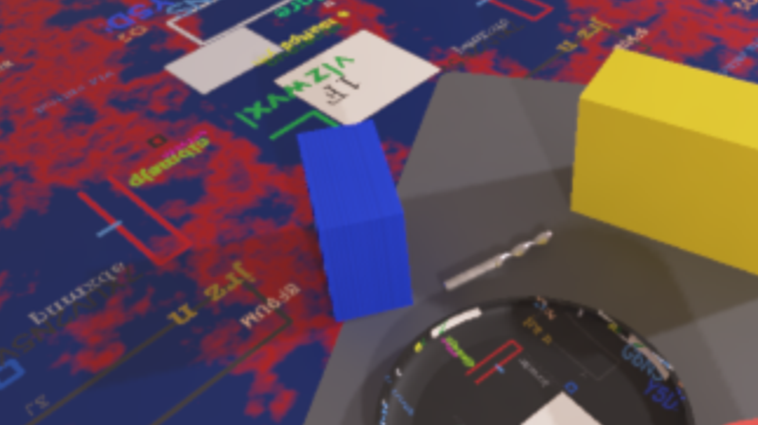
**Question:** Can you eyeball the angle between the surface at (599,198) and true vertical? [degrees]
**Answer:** 0 deg

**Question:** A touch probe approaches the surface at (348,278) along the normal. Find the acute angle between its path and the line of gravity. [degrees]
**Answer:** 90 deg

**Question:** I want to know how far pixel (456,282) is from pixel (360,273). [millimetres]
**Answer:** 60 millimeters

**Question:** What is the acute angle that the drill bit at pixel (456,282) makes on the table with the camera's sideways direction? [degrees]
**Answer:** 29 deg

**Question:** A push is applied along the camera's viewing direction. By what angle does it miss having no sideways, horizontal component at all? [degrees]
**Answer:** 46 deg

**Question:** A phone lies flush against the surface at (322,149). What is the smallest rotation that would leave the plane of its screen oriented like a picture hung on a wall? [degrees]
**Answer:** 90 deg

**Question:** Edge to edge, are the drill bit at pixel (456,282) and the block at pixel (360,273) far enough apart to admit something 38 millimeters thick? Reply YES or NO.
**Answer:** NO

